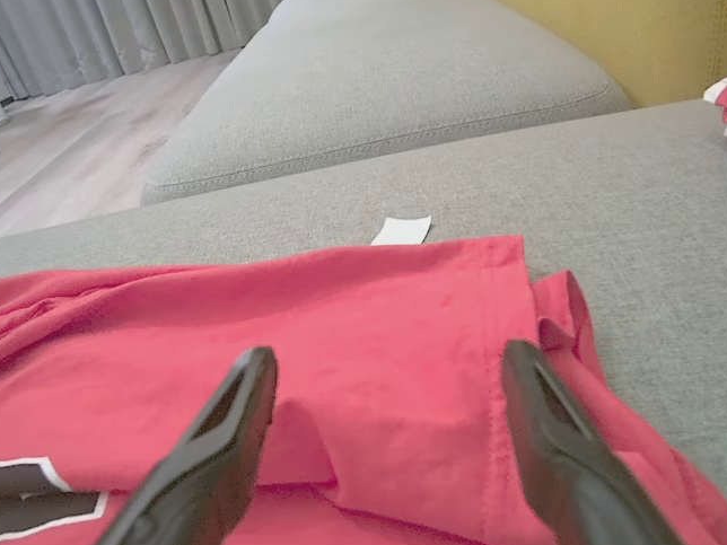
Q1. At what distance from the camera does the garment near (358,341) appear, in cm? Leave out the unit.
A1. 18.2

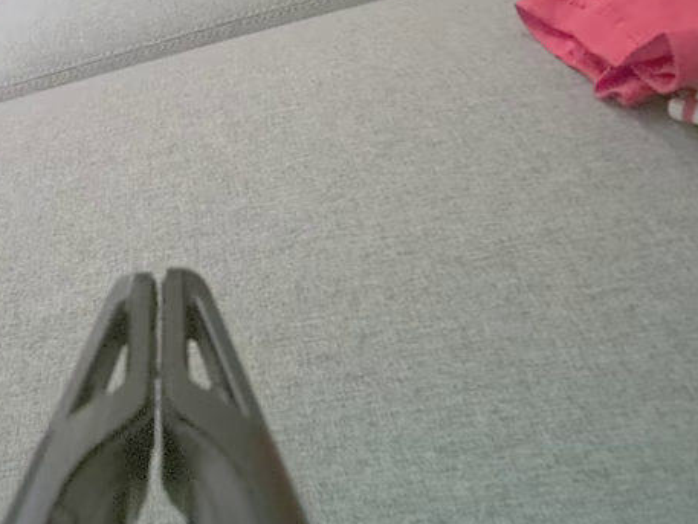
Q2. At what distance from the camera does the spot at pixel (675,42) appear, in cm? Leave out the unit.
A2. 25.3

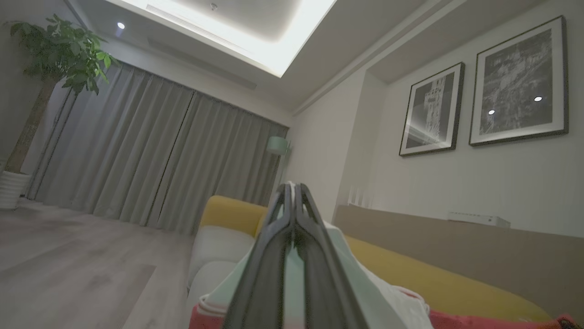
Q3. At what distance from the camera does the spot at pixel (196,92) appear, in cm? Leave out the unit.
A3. 332.4

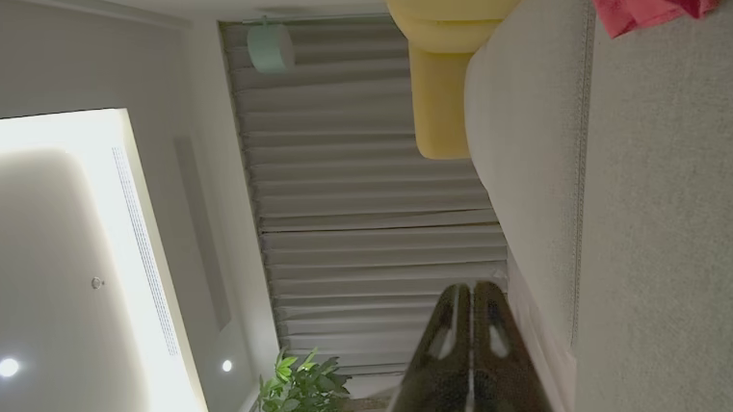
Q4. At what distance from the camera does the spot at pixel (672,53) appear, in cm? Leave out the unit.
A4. 20.7

